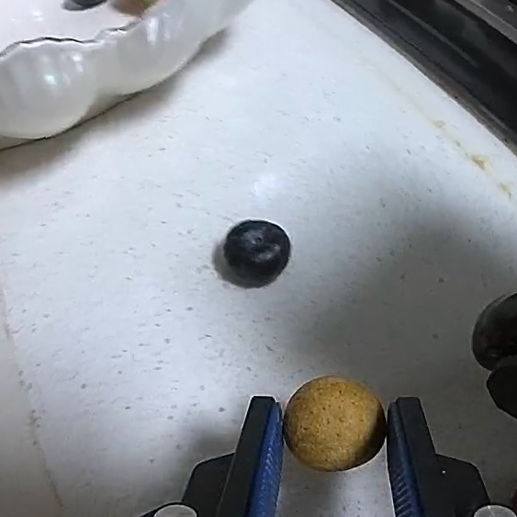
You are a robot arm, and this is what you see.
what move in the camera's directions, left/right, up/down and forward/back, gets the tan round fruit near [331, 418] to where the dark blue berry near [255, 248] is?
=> left 24 mm, up 38 mm, forward 61 mm
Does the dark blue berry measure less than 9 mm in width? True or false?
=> false
